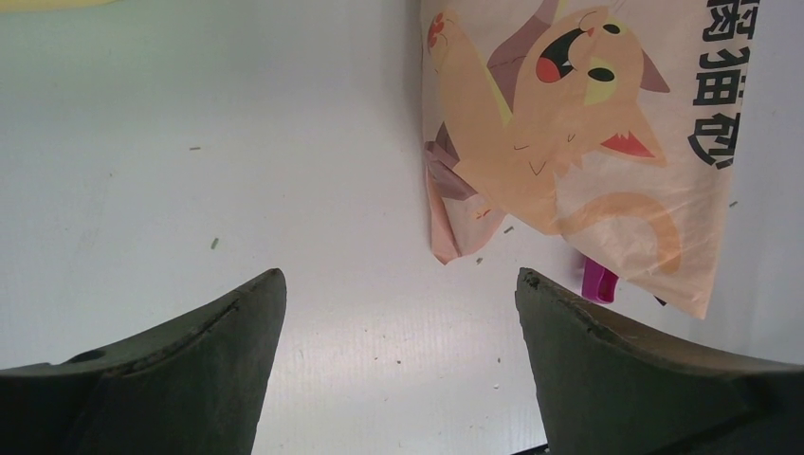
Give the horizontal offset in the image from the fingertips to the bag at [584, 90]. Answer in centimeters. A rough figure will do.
10 cm to the right

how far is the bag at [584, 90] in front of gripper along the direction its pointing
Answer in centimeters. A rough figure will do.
12 cm

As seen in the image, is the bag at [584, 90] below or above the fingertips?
above

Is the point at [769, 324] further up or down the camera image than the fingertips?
down

